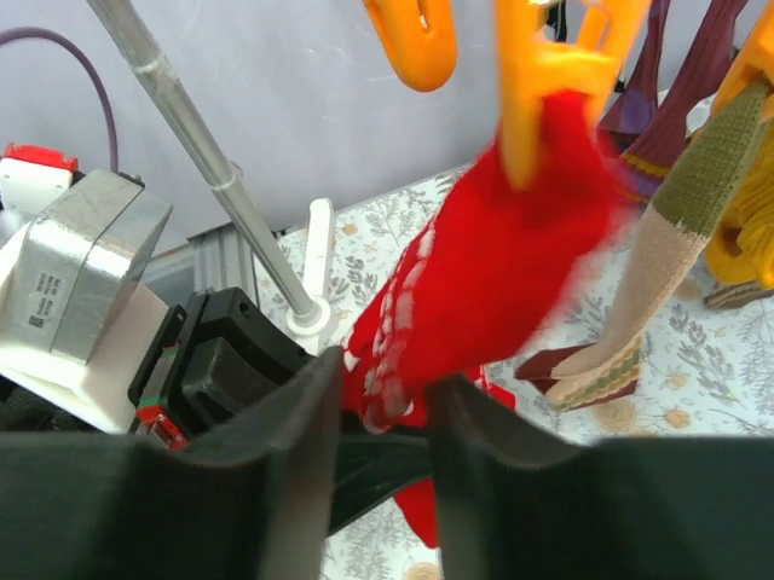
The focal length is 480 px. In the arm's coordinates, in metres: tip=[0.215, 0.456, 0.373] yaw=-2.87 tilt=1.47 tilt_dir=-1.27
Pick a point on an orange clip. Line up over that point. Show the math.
Orange clip: at (538, 67)
Spot straight below the gripper: (483, 523)
Gap right in the picture: about 0.049 m
Gap up in the picture: about 0.012 m
Picture right, in the arm's axes = (cos(yaw), sin(yaw)) = (cos(-2.87), sin(-2.87)) = (-0.963, -0.268)
Picture up, in the arm's axes = (-sin(yaw), cos(yaw)) = (0.268, -0.963)
Move = gap right * picture right + gap up * picture up = 0.049 * (-0.963, -0.268) + 0.012 * (0.268, -0.963) = (-0.044, -0.025) m
Goal = tip + move = (0.215, 0.456) + (-0.044, -0.025) = (0.171, 0.431) m
Distance to move = sqrt((-0.044)^2 + (-0.025)^2) = 0.051 m
Lined up before moving (within 0.02 m)? 0.051 >= 0.02, so no
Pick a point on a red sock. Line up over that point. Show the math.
Red sock: at (481, 274)
Spot straight below the gripper: (483, 523)
Gap right in the picture: about 0.035 m
Gap up in the picture: about -0.006 m (measured in the arm's xy plane; from this camera angle, the point appears above the landing spot)
Picture right, in the arm's axes = (cos(yaw), sin(yaw)) = (cos(-2.87), sin(-2.87)) = (-0.963, -0.268)
Picture up, in the arm's axes = (-sin(yaw), cos(yaw)) = (0.268, -0.963)
Move = gap right * picture right + gap up * picture up = 0.035 * (-0.963, -0.268) + (-0.006) * (0.268, -0.963) = (-0.035, -0.004) m
Goal = tip + move = (0.215, 0.456) + (-0.035, -0.004) = (0.180, 0.452) m
Distance to move = sqrt((-0.035)^2 + (-0.004)^2) = 0.035 m
Lined up before moving (within 0.02 m)? 0.035 >= 0.02, so no
